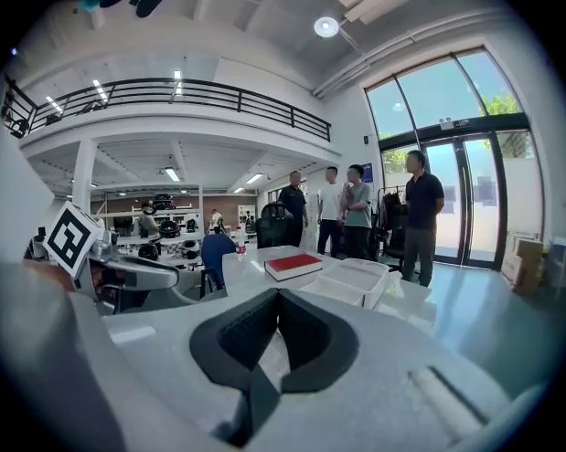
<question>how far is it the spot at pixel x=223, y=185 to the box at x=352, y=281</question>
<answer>Approximately 5.61m.</answer>
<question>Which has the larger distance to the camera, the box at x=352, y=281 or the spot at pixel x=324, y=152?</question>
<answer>The spot at pixel x=324, y=152 is more distant.</answer>
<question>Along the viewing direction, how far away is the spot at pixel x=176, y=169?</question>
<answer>The depth is 3.35m.</answer>
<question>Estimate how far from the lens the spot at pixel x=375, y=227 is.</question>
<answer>Maybe 2.43m.</answer>
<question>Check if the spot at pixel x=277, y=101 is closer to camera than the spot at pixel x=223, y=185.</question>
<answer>Yep.</answer>
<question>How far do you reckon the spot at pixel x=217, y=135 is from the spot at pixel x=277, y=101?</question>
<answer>They're about 1.81m apart.</answer>
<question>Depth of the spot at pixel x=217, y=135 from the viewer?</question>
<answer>It's about 1.85m away.</answer>
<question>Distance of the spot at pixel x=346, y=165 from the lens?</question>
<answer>Roughly 3.24m.</answer>
